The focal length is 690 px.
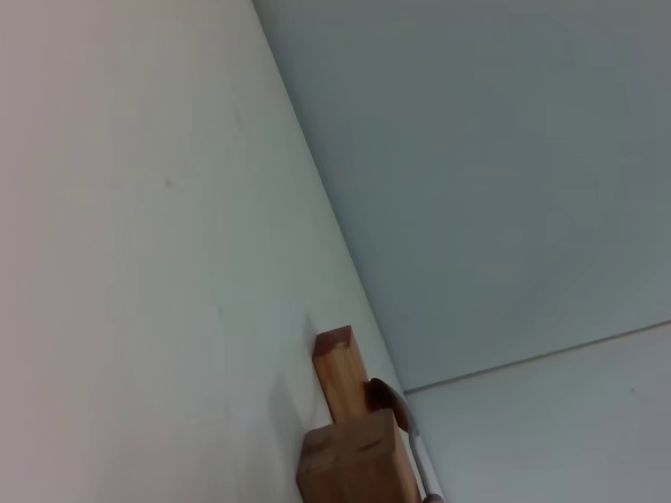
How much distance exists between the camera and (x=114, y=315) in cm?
12.0

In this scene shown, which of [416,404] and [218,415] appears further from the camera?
[416,404]

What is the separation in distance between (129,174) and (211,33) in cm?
15.8

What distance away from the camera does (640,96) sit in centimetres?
51.8

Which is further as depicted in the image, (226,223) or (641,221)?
(641,221)

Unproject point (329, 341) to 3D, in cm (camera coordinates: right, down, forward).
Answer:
(-0.2, 3.7, 28.2)

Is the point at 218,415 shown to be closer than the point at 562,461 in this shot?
Yes

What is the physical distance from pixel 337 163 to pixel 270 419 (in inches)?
14.25

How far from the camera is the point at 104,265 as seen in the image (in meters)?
0.122

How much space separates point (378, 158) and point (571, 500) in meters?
0.471

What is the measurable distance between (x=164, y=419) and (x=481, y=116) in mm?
437

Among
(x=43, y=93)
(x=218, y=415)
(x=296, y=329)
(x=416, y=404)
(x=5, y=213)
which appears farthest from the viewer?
(x=416, y=404)

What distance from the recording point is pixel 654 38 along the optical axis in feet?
1.627

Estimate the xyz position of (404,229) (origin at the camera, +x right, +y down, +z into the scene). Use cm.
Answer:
(5.7, -1.8, 56.9)

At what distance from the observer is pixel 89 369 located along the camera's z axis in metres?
0.107

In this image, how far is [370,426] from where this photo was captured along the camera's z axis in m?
0.213

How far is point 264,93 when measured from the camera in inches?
15.13

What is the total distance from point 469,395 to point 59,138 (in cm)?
60.2

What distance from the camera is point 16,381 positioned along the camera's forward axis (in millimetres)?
89

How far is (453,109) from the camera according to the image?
516mm

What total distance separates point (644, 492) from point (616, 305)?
273mm

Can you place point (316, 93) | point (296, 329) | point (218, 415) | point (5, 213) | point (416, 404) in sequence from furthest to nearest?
point (416, 404), point (316, 93), point (296, 329), point (218, 415), point (5, 213)

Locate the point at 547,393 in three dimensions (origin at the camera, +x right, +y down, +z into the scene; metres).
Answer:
(0.203, 0.136, 0.676)
